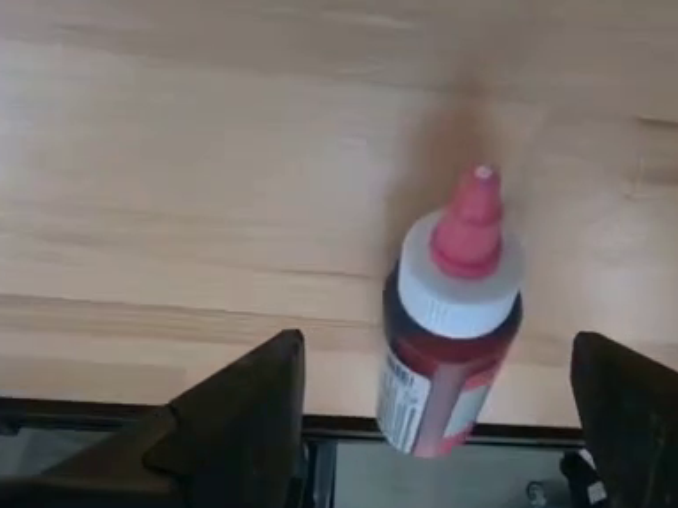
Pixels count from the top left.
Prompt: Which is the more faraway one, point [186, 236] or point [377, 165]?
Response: Point [186, 236]

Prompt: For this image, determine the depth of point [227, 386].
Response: Around 0.075m

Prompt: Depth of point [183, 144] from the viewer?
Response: Around 0.122m

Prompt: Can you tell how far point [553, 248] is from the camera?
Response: Around 0.146m

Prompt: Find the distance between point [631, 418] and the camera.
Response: Around 0.075m

